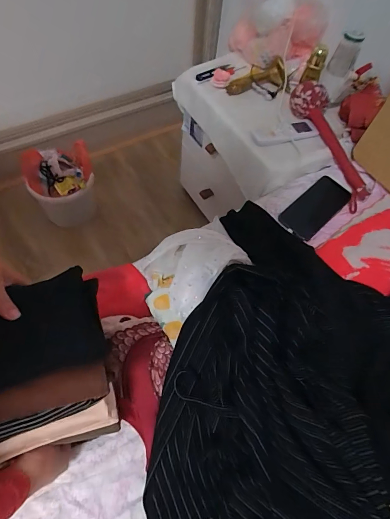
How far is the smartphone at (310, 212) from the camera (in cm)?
71.2
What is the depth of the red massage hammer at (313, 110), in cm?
74.7
